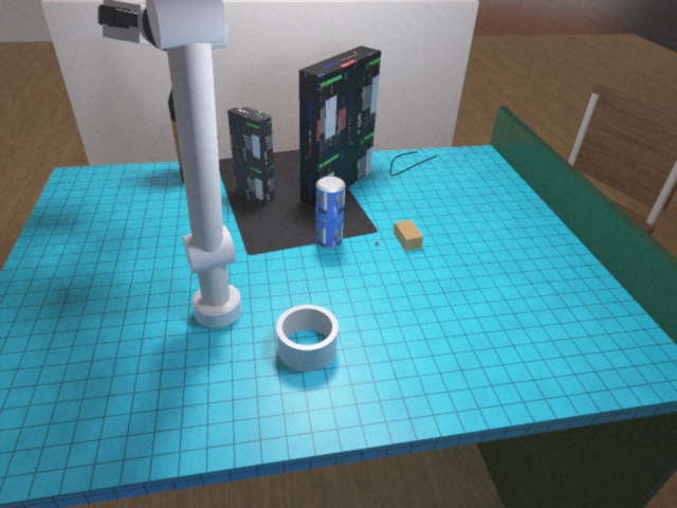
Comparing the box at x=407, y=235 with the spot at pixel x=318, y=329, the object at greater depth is the box at x=407, y=235.
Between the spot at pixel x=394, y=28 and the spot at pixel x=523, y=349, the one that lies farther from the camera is the spot at pixel x=394, y=28.
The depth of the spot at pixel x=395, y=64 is 1.485 m.
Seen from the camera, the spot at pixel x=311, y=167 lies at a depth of 1.048 m.
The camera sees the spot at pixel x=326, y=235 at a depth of 0.965 m.
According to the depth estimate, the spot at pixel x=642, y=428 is 0.911 m from the camera.
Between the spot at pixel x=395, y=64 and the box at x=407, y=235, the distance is 0.725 m.
